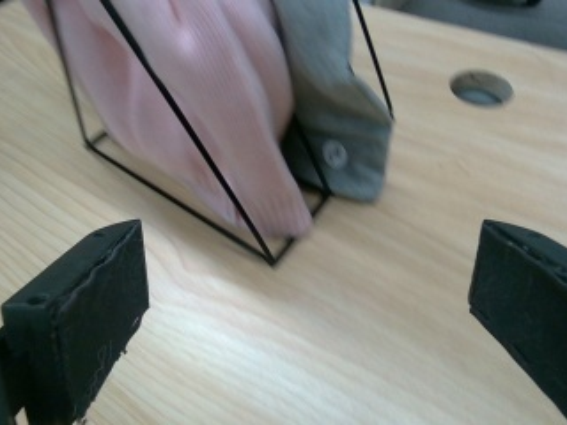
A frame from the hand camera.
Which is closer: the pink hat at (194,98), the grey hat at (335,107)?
pink hat
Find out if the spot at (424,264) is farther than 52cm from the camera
no
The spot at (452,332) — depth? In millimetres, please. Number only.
207
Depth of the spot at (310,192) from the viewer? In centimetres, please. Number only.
26.6
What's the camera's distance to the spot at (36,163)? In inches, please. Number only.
11.8
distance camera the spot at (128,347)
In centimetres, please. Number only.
21.1
